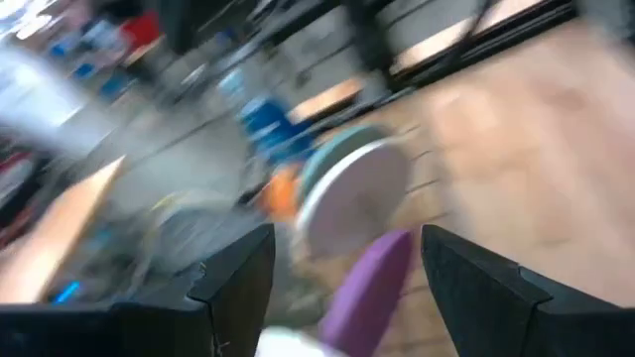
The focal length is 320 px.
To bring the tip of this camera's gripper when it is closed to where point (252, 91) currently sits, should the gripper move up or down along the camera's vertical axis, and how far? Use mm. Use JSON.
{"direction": "up", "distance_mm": 195}

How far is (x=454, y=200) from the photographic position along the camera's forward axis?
514mm

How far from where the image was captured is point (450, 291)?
0.087 m

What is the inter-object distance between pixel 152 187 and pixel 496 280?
3668mm

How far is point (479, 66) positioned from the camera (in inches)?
25.59

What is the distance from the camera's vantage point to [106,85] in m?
4.500

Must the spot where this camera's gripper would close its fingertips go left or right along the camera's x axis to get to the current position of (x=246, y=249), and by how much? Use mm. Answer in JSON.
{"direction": "left", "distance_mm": 29}

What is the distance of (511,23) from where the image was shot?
63.8cm

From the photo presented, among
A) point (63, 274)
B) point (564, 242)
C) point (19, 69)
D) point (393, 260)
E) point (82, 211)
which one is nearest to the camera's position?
point (393, 260)

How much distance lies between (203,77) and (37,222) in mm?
2136

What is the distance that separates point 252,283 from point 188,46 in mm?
260

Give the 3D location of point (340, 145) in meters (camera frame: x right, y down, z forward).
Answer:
(0.028, -0.049, 0.437)

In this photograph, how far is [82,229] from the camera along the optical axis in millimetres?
1608

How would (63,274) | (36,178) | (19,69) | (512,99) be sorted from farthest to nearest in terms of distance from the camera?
(19,69) > (36,178) > (63,274) > (512,99)

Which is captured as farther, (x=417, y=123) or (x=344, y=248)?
(x=417, y=123)

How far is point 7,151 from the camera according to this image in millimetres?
2288

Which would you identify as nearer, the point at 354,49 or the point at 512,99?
the point at 512,99

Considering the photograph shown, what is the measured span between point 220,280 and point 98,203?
2038 millimetres

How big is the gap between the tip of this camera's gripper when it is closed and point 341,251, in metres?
0.366

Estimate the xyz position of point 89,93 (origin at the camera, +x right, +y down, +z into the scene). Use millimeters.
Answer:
(-3187, -1215, 4395)

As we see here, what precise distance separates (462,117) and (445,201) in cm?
18.4

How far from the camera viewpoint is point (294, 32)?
42.58 inches

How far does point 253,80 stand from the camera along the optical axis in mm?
628

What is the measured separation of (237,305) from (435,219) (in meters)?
0.488

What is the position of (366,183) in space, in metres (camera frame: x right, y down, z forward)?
(0.058, 0.003, 0.407)

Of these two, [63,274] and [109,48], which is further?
[109,48]

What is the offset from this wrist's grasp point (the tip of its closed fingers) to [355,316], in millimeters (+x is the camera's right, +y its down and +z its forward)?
(18, 91, 150)
